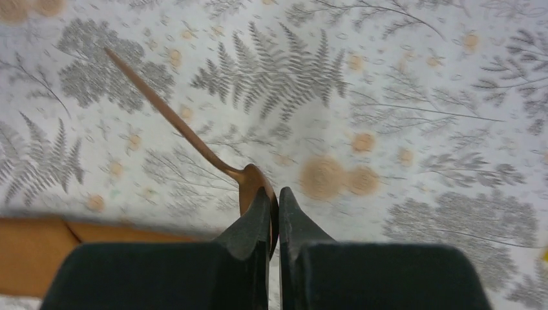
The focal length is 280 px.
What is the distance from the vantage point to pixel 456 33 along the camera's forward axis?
0.28 m

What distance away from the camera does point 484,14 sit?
274 millimetres

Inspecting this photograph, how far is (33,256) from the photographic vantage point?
274 mm

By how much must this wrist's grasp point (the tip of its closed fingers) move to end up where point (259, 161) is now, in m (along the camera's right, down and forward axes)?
(-0.017, -0.015, 0.137)

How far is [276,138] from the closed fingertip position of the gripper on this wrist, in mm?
140

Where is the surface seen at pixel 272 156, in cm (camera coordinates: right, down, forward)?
(-0.4, -0.2, 28.5)

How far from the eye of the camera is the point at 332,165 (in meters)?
0.28

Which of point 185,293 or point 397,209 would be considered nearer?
point 185,293

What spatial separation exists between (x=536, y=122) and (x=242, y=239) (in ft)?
1.11

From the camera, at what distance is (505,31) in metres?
0.27

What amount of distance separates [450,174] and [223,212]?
234 millimetres

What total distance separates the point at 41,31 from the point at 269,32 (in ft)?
0.78

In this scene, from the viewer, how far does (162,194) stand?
29.0cm

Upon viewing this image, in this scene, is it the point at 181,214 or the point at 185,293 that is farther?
the point at 181,214

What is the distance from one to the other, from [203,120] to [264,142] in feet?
0.22

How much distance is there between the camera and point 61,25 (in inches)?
11.26

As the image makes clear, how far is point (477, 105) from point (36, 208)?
1.542 ft

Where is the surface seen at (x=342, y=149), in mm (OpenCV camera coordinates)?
(67, -9, 283)

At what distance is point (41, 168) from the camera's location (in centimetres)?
29.2

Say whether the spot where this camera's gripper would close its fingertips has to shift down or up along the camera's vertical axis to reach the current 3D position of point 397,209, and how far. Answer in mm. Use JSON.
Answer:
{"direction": "down", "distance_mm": 34}

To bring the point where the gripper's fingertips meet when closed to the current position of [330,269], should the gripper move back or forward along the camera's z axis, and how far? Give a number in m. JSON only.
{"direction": "back", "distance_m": 0.117}

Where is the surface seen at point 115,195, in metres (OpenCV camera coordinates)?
(-0.169, 0.039, 0.291)

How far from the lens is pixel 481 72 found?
27.6 cm

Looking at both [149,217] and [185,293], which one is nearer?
[185,293]

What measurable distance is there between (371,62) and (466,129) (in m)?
0.12
